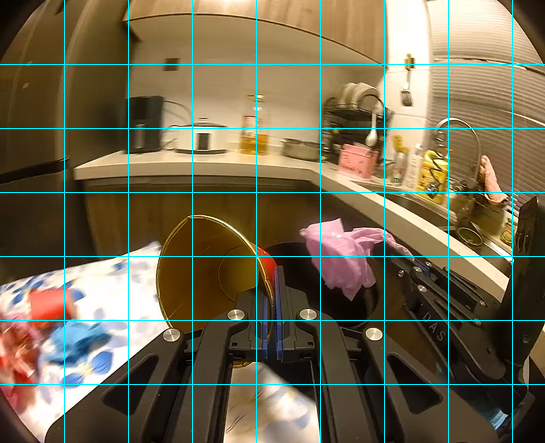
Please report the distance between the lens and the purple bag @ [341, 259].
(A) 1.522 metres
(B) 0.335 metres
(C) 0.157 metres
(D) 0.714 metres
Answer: (C)
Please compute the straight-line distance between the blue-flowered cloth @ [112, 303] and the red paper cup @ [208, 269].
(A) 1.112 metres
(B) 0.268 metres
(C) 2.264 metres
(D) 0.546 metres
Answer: (B)
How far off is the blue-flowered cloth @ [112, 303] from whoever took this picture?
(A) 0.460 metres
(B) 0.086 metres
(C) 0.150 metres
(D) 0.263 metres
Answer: (D)
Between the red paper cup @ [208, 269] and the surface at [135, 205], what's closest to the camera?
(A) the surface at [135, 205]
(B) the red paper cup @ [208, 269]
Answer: (B)
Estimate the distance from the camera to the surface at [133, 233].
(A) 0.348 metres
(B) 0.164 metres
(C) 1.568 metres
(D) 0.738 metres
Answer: (D)
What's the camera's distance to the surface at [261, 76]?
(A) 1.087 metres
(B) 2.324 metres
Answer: (A)
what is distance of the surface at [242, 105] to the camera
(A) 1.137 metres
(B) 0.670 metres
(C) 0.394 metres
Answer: (A)
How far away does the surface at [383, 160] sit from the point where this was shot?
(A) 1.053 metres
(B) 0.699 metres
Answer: (A)
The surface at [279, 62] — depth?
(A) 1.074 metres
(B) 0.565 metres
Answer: (A)
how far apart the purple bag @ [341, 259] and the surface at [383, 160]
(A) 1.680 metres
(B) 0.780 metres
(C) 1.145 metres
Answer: (C)
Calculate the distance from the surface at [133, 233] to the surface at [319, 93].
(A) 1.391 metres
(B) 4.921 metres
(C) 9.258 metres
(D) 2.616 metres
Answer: (A)
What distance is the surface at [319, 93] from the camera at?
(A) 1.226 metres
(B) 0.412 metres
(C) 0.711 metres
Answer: (A)
